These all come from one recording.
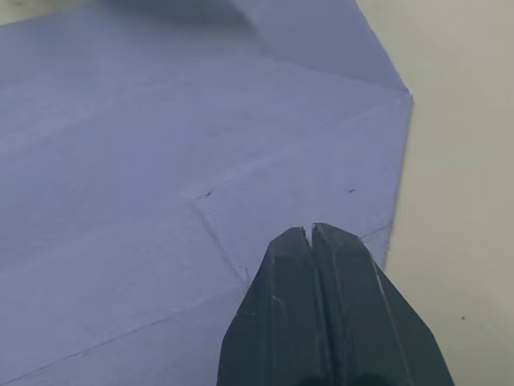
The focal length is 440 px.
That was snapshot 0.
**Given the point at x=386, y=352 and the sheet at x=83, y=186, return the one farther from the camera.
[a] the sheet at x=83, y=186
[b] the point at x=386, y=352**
a

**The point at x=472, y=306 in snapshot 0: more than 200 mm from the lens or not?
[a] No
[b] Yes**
a

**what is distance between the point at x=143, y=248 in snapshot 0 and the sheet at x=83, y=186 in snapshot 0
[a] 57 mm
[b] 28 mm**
b

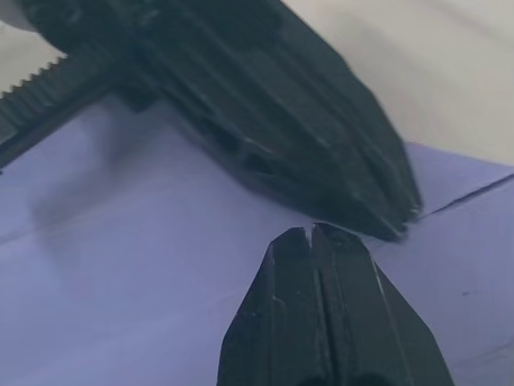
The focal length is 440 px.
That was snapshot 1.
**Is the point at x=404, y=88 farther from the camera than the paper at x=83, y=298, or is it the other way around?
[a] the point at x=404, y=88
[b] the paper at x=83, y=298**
a

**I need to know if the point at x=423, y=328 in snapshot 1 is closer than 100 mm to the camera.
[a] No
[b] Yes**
b

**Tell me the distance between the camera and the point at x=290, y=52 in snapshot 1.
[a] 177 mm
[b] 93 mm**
b

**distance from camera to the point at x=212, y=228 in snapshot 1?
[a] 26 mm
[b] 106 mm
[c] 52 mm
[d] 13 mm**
b

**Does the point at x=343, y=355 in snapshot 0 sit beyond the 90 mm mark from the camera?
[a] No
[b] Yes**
a

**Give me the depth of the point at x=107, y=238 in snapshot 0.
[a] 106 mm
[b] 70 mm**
a

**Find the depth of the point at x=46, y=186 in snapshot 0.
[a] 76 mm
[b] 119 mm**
b

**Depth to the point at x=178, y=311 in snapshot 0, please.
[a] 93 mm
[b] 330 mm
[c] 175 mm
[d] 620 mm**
a

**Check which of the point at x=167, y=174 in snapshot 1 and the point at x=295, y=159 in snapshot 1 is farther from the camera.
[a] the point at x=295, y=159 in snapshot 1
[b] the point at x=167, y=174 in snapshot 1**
b

